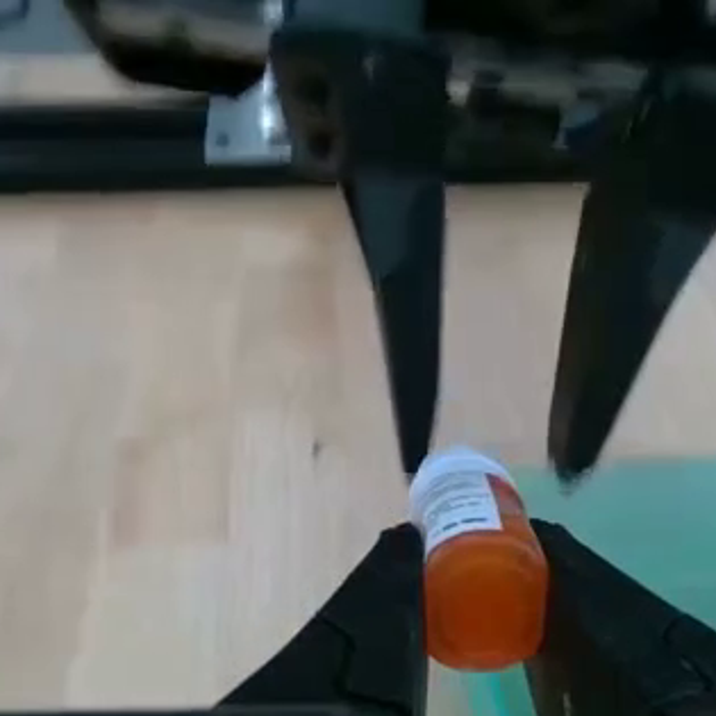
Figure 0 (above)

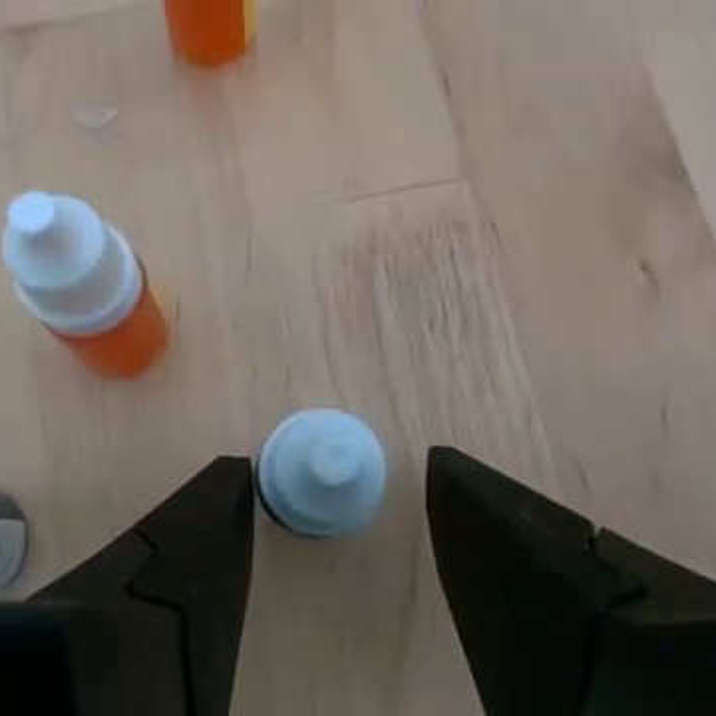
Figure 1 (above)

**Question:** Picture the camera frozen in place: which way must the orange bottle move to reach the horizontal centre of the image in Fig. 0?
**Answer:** left

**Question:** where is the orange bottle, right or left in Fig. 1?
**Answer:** left

